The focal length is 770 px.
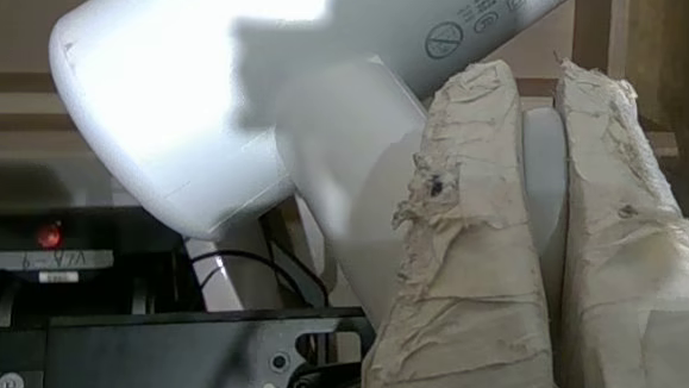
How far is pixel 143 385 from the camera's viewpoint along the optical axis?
1.386ft

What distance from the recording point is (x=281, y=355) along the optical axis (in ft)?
1.385

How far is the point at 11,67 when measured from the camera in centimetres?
78.8

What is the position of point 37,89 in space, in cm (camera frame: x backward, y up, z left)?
(-77.4, 10.1, 28.6)

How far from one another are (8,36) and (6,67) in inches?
1.17

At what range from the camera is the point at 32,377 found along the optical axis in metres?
0.424

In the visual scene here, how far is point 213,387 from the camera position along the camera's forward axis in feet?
1.386

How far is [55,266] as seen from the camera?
93.4 centimetres

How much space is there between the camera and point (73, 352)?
0.424m

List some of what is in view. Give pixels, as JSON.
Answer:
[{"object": "hair dryer", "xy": [313, 2]}]

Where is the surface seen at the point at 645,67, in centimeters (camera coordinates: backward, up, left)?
(-89.4, 15.6, -37.4)

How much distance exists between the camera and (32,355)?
1.394 ft
